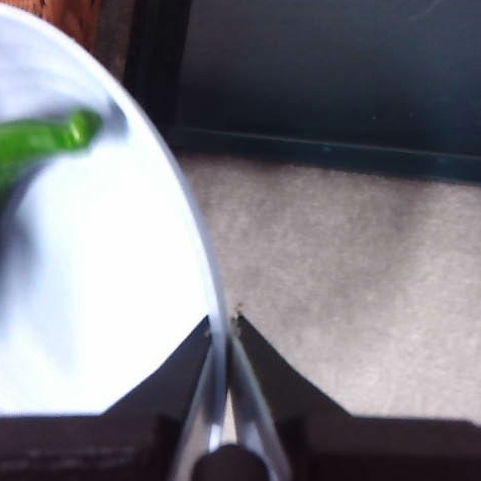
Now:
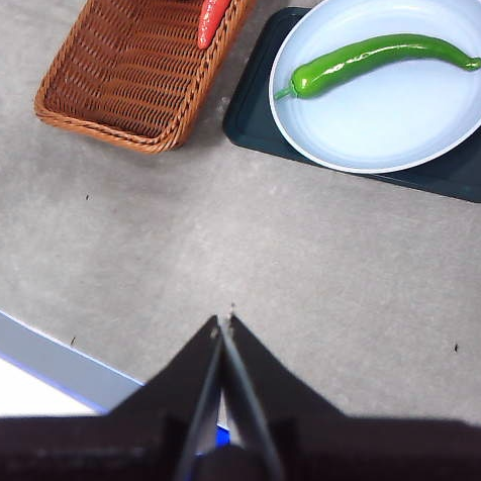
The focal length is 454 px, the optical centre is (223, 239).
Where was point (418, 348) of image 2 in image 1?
out of view
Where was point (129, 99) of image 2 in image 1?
out of view
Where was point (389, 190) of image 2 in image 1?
[444, 198]
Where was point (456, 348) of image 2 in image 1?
out of view
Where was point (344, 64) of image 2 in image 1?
out of view
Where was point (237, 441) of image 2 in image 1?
on the gripper
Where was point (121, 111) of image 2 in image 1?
out of view
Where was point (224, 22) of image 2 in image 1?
out of view
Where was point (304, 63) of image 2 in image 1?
out of view
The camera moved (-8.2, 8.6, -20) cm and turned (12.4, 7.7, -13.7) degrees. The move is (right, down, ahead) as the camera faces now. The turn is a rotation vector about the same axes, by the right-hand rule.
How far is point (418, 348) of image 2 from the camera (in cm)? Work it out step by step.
In image 1: out of view, so can't triangulate
Estimated depth ≈ 35.2 cm
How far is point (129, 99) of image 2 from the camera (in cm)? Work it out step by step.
In image 1: out of view, so can't triangulate
Estimated depth ≈ 51.3 cm
